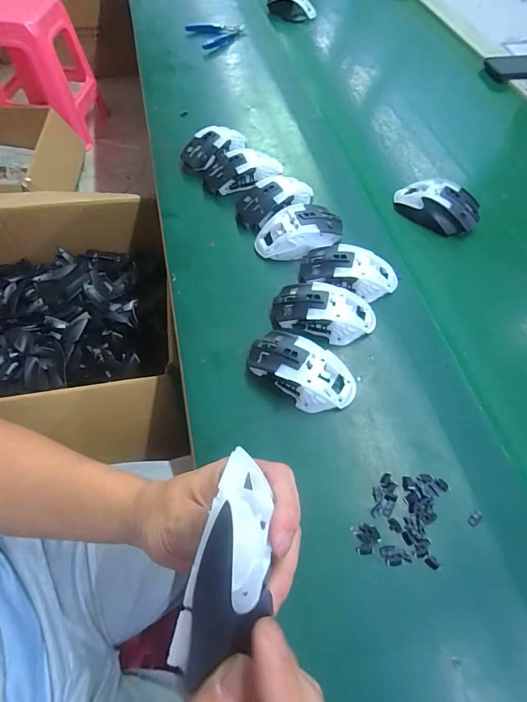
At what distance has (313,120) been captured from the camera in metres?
0.627

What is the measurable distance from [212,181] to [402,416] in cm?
41.2

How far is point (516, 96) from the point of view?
724 millimetres

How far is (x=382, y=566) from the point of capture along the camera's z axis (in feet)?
1.074

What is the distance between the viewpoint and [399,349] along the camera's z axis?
0.433 meters

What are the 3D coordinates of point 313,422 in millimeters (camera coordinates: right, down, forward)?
(51, 73, 392)

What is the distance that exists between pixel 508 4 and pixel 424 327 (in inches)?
37.86

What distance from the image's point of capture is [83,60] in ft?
5.633

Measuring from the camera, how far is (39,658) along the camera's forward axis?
0.331 meters

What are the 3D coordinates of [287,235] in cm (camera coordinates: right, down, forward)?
(3.0, -14.6, 47.8)

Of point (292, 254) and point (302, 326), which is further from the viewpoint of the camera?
point (292, 254)

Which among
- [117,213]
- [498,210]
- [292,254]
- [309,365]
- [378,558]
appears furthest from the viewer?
[117,213]

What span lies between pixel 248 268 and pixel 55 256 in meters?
0.474

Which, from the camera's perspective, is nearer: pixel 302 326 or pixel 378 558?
pixel 378 558

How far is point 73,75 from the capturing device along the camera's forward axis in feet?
5.711

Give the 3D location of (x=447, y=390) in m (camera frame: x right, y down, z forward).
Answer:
(0.196, 0.042, 0.405)

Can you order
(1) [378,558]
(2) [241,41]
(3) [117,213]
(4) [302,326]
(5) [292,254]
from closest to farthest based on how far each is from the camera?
(1) [378,558] → (4) [302,326] → (5) [292,254] → (3) [117,213] → (2) [241,41]

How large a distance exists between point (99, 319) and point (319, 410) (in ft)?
1.451

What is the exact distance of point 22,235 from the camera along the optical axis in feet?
2.321

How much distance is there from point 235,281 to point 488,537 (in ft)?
1.230

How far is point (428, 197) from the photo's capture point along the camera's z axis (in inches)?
20.49

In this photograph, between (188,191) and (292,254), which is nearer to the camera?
(292,254)

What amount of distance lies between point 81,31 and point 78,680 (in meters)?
2.636
